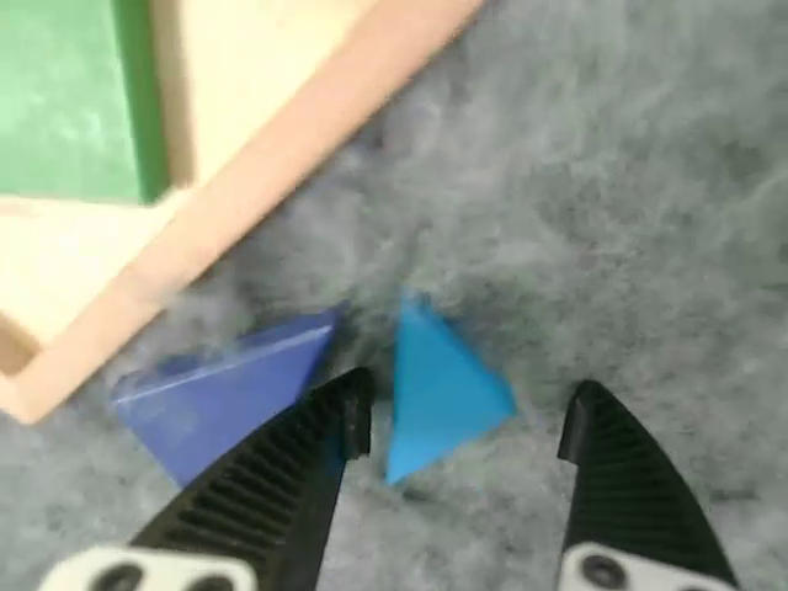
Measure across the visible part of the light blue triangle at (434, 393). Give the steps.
Physical size: about 2.4 cm
Opposite edges: (392, 390), (514, 399)
Size in the image = sqrt((514 - 392)^2 + (399 - 390)^2) = 122 px
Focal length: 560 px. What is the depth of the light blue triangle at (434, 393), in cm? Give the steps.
Depth = focal length * physical size / size in the image = 560 * 2.4 / 122 = 11.0 cm
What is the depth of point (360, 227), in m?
0.101
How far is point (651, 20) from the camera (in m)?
0.083
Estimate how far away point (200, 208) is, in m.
0.093
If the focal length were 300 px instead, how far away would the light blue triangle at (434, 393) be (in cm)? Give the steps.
Depth = focal length * physical size / size in the image = 300 * 2.4 / 122 = 5.9 cm
